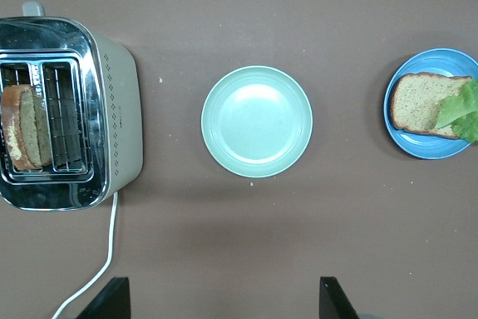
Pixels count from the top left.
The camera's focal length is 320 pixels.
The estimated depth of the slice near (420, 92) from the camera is 57.5 centimeters.
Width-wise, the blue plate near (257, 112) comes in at 19.7 centimeters.
